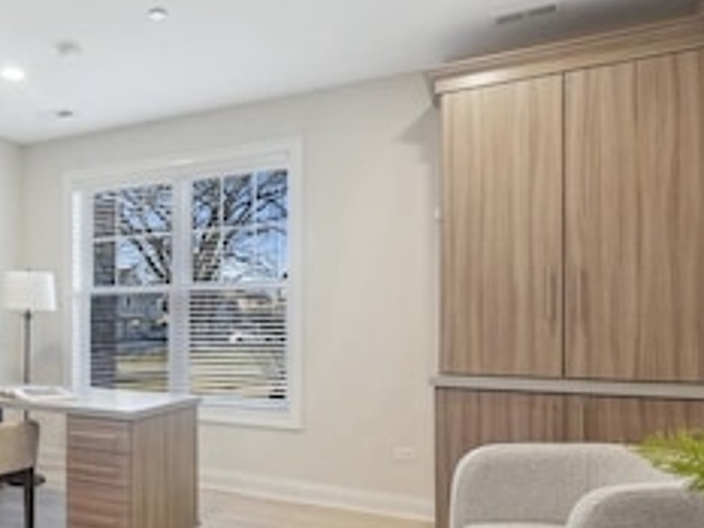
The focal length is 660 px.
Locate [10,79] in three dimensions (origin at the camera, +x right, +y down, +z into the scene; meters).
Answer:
(-2.08, -1.13, 3.67)

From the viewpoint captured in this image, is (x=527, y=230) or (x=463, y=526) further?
(x=527, y=230)

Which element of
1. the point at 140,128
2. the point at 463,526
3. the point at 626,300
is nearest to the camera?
the point at 463,526

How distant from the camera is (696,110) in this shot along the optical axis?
3.45 m

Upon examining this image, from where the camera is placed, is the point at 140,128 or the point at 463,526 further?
the point at 140,128

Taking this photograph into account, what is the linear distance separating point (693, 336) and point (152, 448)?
2.40m

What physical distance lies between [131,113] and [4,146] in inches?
47.6

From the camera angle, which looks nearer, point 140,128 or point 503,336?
point 503,336

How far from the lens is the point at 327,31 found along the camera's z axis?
143 inches

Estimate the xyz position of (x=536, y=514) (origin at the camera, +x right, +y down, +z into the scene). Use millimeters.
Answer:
(580, 904, 2570)

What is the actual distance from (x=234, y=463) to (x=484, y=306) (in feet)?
6.61

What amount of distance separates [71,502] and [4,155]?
3.09 meters

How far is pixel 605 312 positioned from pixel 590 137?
794 millimetres

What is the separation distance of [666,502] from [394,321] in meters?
2.42

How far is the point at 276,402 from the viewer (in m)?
4.47

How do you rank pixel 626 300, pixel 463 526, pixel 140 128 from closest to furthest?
pixel 463 526 < pixel 626 300 < pixel 140 128

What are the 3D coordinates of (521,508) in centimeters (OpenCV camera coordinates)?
(53, 89, 257)

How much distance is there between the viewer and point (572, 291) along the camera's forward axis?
3.46m

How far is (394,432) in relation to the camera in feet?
13.8

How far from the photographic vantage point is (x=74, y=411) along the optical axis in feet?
9.65

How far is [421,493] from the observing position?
409 centimetres

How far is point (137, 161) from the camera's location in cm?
473

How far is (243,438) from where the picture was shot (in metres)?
4.44
